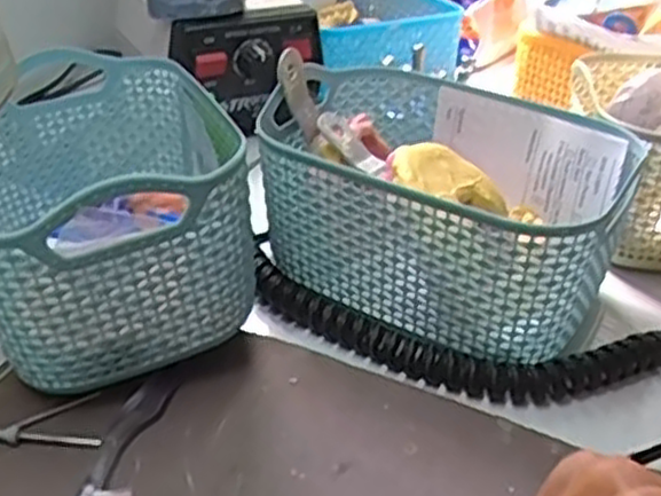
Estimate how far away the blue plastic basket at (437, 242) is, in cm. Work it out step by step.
Edges: (254, 131), (620, 235)
True size ≈ 18.5 cm
Size in the image = sqrt((620 - 254)^2 + (235 - 131)^2) = 380 px
Focal length ≈ 840 px
Distance from the camera = focal length * true size / size in the image = 840 * 18.5 / 380 = 40.9 cm
